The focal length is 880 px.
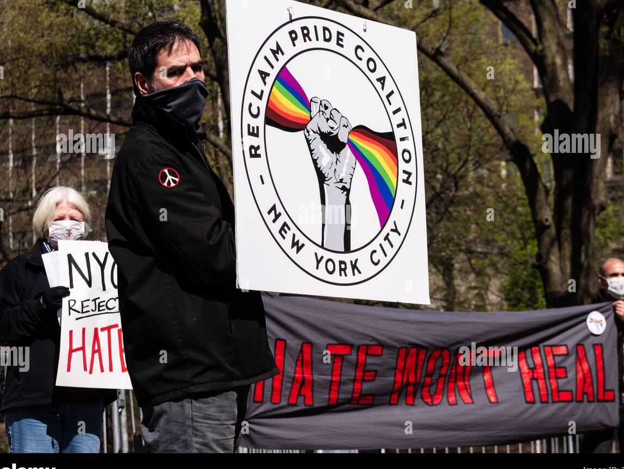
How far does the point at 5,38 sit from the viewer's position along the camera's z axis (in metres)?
15.2

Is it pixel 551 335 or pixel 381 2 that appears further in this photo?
pixel 381 2

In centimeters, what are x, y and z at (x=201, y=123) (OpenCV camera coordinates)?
(-208, -209, 1666)

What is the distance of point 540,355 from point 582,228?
3404mm

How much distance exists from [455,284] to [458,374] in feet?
40.9

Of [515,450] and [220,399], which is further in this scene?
[515,450]

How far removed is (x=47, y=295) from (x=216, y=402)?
2.14 metres

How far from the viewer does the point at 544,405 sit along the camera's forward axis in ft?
25.5

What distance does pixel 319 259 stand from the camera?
10.7 feet

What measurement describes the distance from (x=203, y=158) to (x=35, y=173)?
1571 cm

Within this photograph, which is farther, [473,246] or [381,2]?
[473,246]

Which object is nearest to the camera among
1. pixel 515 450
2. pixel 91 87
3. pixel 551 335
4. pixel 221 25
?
pixel 551 335

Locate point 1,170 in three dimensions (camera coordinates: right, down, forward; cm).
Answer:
(-611, -127, 1754)

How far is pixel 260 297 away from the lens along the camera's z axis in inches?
121

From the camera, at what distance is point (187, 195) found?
2.85m

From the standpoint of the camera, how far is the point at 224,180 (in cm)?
1411

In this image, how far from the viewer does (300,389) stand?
7.36m

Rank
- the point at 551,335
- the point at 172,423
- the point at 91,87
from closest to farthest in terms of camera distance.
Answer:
the point at 172,423 < the point at 551,335 < the point at 91,87

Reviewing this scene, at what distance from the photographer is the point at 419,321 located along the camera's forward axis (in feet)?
25.1

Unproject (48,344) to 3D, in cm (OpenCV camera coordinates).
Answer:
(-144, 60, 487)

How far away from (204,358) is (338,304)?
4626 millimetres

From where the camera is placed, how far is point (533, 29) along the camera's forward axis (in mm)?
46813

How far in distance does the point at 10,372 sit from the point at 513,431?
15.1 feet
